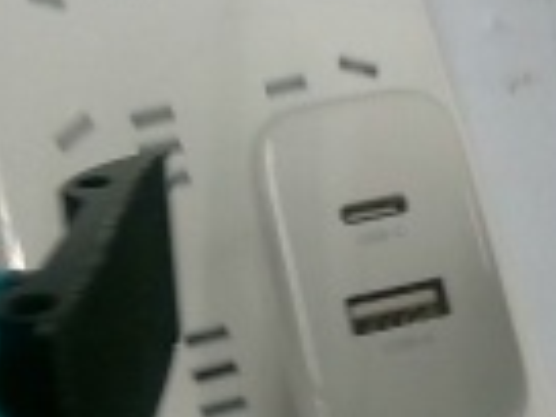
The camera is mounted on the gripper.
* **depth to the white USB charger at [394, 280] (centimetres):** 15.8
* **the strip at [173, 26] z distance from camera (centimetres):** 17.3
* **the surface at [91, 275] observed depth (centimetres):** 8.6
* **camera range to the surface at [504, 124] (centimetres):** 20.0
* **distance from camera to the surface at [104, 357] (centimetres):** 8.7
* **the surface at [22, 169] distance from viewpoint (centimetres):** 16.5
